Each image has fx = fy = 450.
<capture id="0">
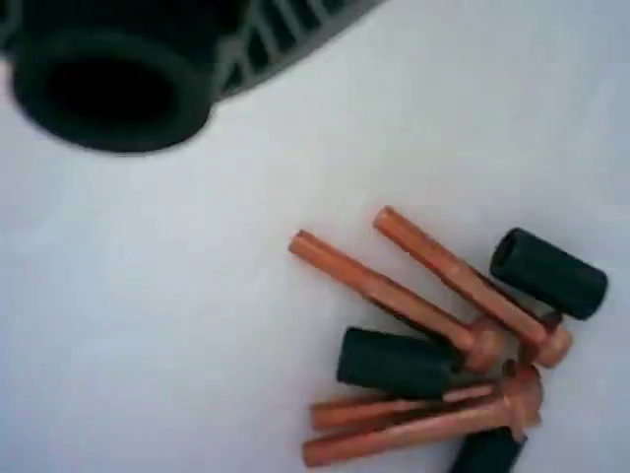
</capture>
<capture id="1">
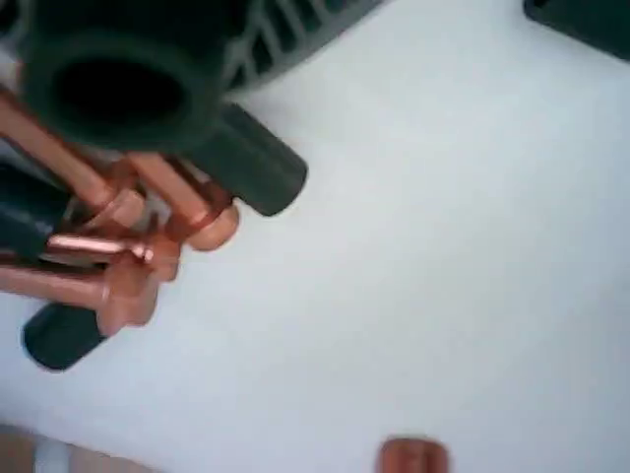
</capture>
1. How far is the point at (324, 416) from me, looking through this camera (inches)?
7.0
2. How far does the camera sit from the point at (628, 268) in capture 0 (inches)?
10.2
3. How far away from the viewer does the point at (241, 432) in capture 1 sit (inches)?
7.0
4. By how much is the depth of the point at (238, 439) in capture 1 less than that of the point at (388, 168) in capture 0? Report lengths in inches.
3.3
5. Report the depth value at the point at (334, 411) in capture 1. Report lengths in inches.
7.0
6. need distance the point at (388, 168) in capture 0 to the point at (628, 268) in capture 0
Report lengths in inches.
5.9
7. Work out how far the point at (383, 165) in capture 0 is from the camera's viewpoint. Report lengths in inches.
10.3
